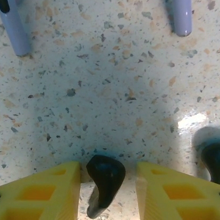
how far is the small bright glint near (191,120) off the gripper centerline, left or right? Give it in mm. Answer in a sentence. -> The lateral move that lines the hand up with the small bright glint near (191,120) is 35 mm to the right.
